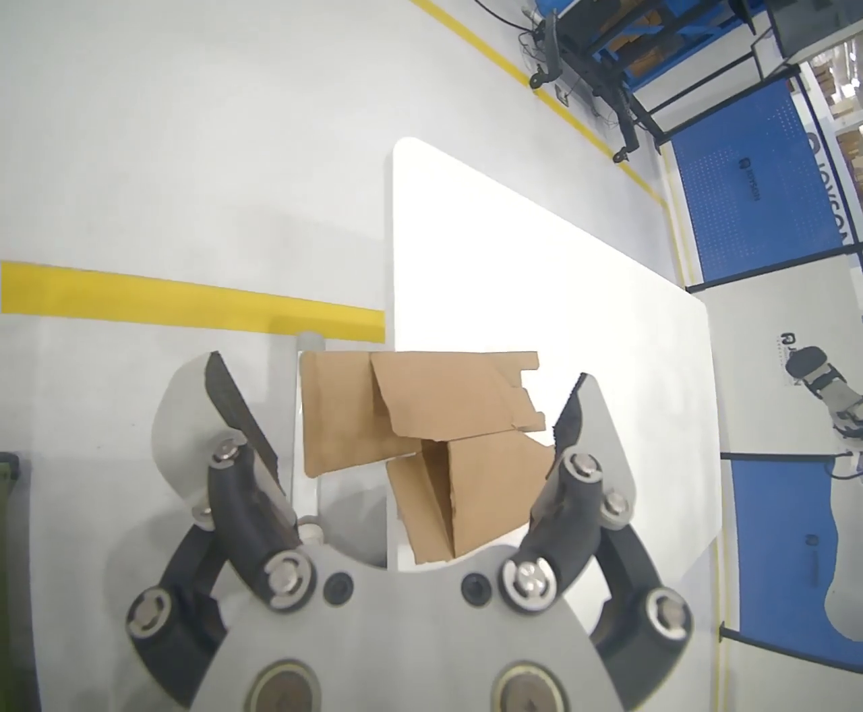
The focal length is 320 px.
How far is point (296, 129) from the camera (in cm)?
90.1
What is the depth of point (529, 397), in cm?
31.3
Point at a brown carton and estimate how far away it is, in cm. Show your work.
Pixel: (431, 419)
Edges: (427, 352), (427, 561)
Size in pixels = 561 - 352 = 209 px
Actual size ~ 15.4 cm
Depth = focal length * actual size / size in pixels = 320 * 15.4 / 209 = 23.6 cm
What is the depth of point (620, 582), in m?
0.072
